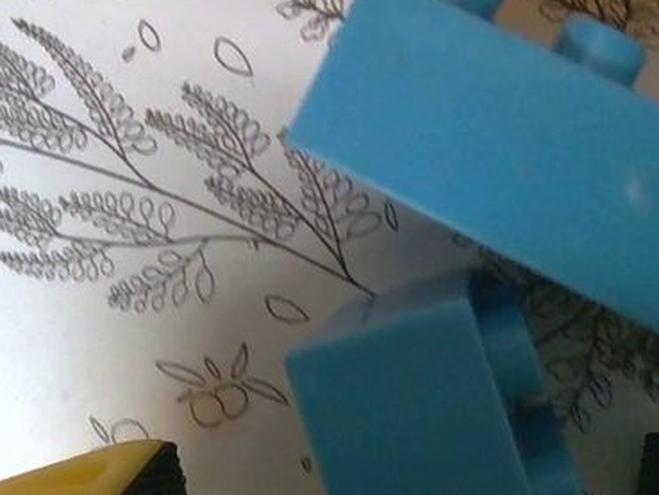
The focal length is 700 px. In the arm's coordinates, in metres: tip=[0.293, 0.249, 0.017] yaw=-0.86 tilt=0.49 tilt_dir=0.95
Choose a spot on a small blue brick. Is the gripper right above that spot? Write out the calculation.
Small blue brick: pixel (436, 488)
Spot straight below the gripper: (412, 469)
Offset right in the image: about 0.005 m
Offset up in the image: about 0.007 m (as if seen from straight overhead; perspective puts the point's pixel below the landing spot)
Image right, in the arm's axes = (cos(yaw), sin(yaw)) = (cos(-0.86), sin(-0.86)) = (0.652, -0.758)
Image up, in the arm's axes = (-sin(yaw), cos(yaw)) = (0.758, 0.652)
Move = offset right * image right + offset up * image up = 0.005 * (0.652, -0.758) + 0.007 * (0.758, 0.652) = (0.009, 0.001) m
New position = tip + move = (0.293, 0.249) + (0.009, 0.001) = (0.302, 0.250) m
Length of the move = sqrt(0.009^2 + 0.001^2) = 0.009 m
Lined up (within 0.02 m)? 0.009 < 0.02, so yes
